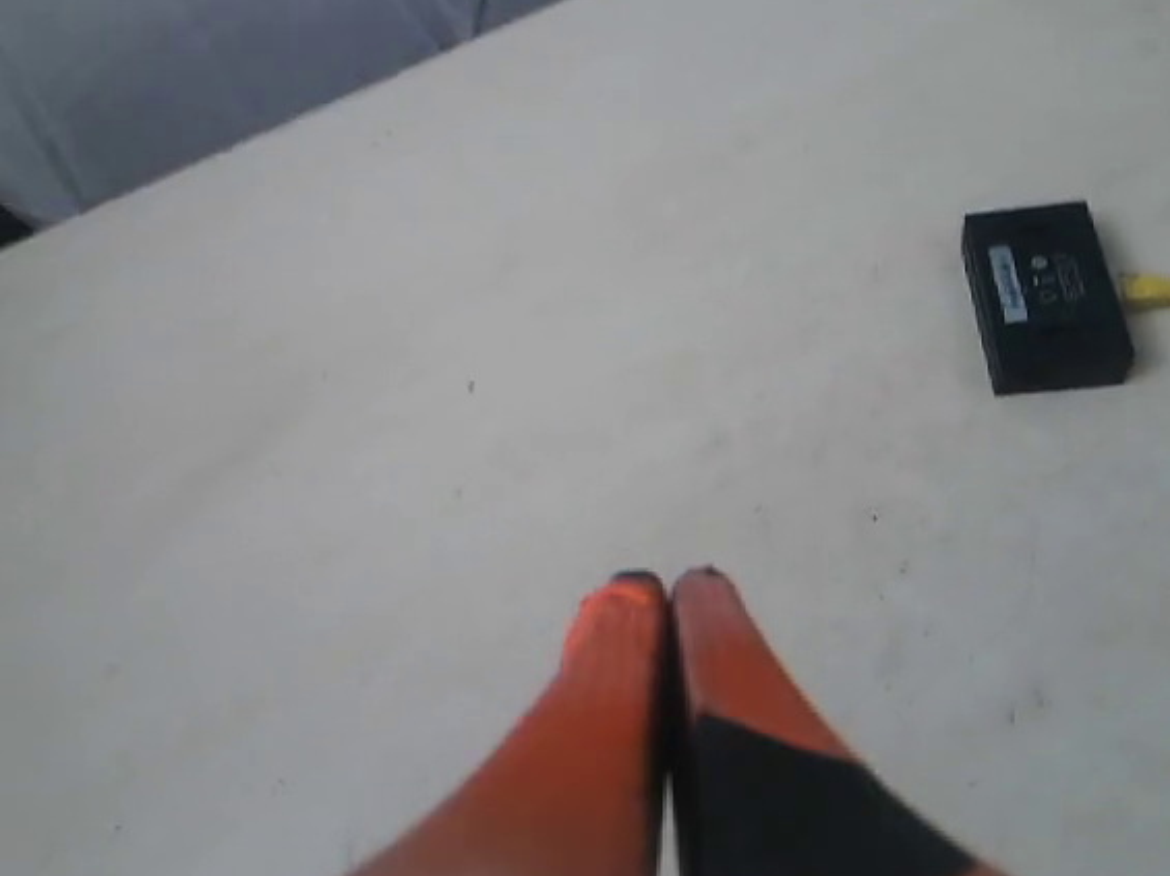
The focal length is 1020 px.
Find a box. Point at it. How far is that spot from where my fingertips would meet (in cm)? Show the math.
Where the fingertips would meet: at (675, 643), depth: about 12.0 cm
Box: at (1046, 295), depth: about 43.3 cm
Forward = object depth - fingertip depth = 43.3 - 12.0 = 31.3 cm
Right of the fingertips: about 16.1 cm
Down from the fingertips: about -6.4 cm
Distance = sqrt(forward^2 + right^2 + down^2) = sqrt(31.3^2 + 16.1^2 + (-6.4)^2) = 35.8 cm
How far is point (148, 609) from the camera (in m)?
0.45
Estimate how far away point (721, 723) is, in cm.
8.3
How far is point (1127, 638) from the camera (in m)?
0.37
